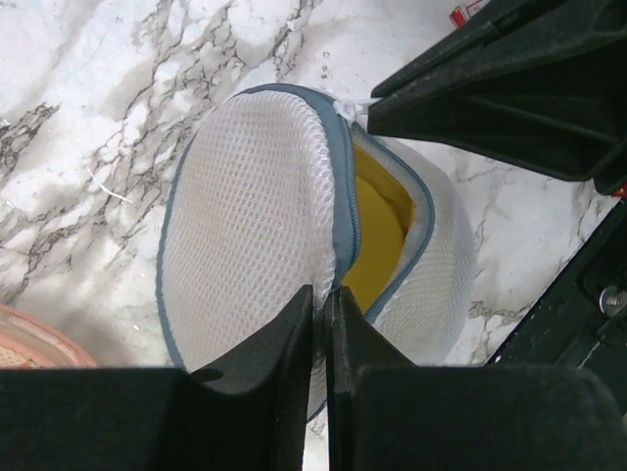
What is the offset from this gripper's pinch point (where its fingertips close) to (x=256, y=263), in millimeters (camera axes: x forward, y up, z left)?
(18, 10, 25)

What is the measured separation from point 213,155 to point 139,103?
177mm

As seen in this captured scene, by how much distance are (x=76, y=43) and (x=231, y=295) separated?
0.886 ft

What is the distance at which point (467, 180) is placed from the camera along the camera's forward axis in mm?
353

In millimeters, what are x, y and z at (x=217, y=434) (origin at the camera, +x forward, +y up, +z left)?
(42, -20, 9)

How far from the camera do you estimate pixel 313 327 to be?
123 mm

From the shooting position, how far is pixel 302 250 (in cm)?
14.8

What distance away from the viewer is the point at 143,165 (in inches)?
12.86

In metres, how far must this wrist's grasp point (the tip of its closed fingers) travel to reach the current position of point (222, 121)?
0.091

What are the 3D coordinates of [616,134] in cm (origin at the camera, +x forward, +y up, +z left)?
(12.2, 3.0, -9.2)

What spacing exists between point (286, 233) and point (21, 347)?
209 millimetres

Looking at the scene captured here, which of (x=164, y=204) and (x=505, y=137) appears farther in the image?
(x=164, y=204)

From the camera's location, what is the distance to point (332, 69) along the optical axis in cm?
35.0

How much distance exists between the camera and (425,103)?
0.138 meters

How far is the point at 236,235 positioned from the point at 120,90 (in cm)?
22.0

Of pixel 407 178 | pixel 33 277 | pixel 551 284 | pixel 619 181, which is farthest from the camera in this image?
pixel 551 284

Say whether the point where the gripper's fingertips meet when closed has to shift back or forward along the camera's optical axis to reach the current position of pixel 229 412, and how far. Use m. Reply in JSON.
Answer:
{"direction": "back", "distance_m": 0.104}

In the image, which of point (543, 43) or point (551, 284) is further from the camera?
point (551, 284)

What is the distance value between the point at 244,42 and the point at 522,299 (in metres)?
0.312

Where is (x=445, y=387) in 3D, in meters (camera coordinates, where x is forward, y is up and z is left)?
(0.032, -0.012, -0.010)

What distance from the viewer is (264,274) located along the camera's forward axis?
163 mm

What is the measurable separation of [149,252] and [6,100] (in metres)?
0.149

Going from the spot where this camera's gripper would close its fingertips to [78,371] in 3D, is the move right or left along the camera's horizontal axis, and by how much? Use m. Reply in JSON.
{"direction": "left", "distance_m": 0.022}

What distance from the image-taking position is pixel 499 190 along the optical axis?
1.166 feet

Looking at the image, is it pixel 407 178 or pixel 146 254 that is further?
pixel 146 254

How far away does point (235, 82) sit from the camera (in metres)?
0.340

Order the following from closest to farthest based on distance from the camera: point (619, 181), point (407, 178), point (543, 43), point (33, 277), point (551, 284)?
point (543, 43) < point (619, 181) < point (407, 178) < point (33, 277) < point (551, 284)
